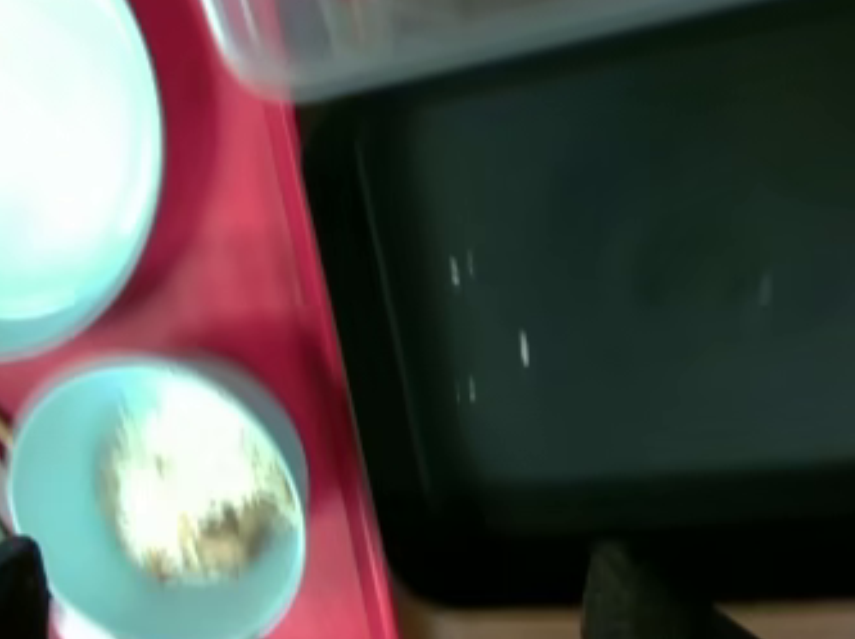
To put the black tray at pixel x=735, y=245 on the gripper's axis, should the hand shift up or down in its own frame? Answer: down
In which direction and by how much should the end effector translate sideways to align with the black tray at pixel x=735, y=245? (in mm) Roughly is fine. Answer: right 137
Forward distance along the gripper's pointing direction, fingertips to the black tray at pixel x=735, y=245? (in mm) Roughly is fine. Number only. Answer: 180
